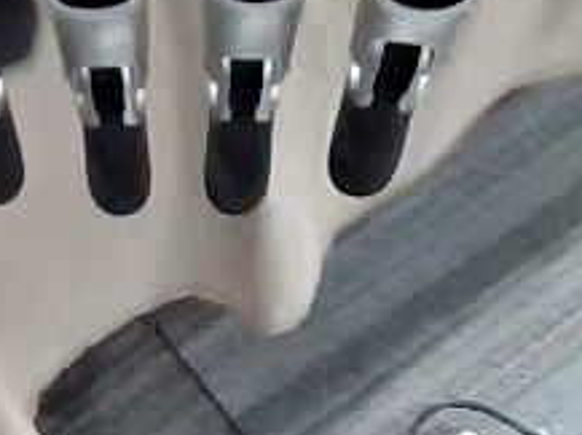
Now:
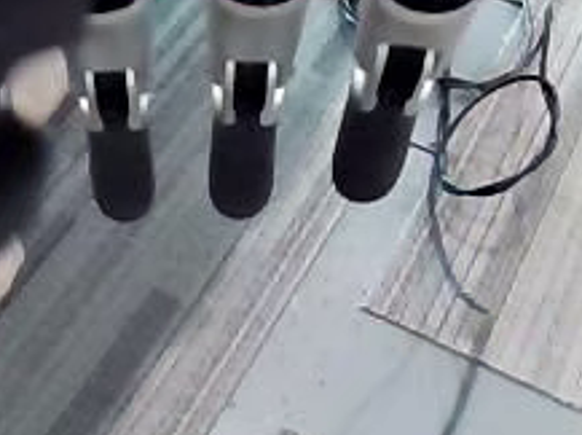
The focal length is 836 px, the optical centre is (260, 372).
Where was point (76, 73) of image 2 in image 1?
moved
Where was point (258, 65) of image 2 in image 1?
on the gripper
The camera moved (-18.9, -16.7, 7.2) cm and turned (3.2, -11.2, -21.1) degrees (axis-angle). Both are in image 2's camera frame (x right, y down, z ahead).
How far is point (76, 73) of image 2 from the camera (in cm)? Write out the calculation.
In image 1: it moved, so can't triangulate
Depth ≈ 14.8 cm
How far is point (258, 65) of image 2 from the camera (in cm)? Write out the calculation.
In image 1: it moves with the camera, so can't triangulate
Depth ≈ 17.1 cm
